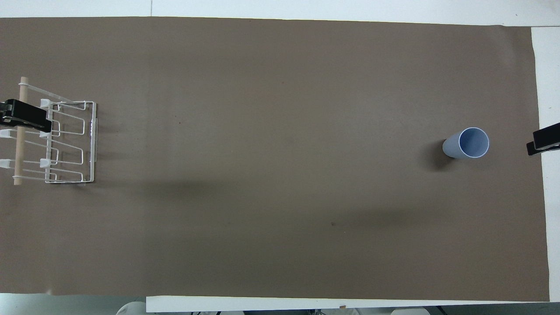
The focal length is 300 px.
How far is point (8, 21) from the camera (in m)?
0.89
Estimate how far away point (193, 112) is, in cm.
86.8
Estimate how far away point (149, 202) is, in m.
0.84
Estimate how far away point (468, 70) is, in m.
0.88
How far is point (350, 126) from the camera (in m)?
0.86
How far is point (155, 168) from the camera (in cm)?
84.3
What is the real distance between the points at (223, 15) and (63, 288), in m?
0.89
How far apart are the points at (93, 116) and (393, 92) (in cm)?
87.0
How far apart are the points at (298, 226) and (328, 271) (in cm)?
14.5
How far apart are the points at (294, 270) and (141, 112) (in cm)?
62.2
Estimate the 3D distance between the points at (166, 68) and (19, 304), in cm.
162.5
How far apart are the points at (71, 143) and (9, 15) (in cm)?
43.6
